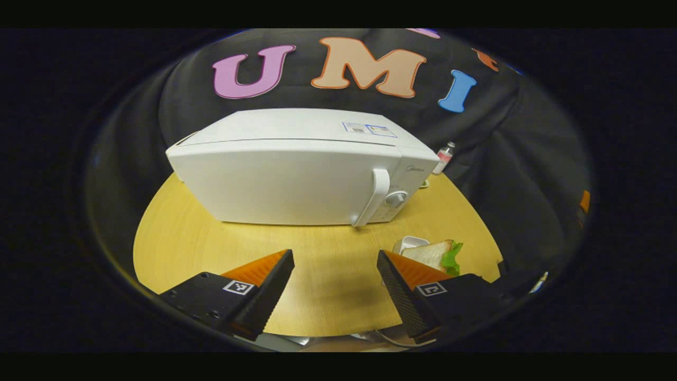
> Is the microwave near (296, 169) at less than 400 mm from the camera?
Yes.
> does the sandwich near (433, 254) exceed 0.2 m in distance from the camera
Yes.
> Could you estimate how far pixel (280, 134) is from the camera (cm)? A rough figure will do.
21 cm.
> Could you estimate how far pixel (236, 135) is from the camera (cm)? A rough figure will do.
20 cm.
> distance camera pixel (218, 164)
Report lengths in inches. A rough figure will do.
7 in.
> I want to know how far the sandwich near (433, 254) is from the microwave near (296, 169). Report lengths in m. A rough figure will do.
0.27 m.
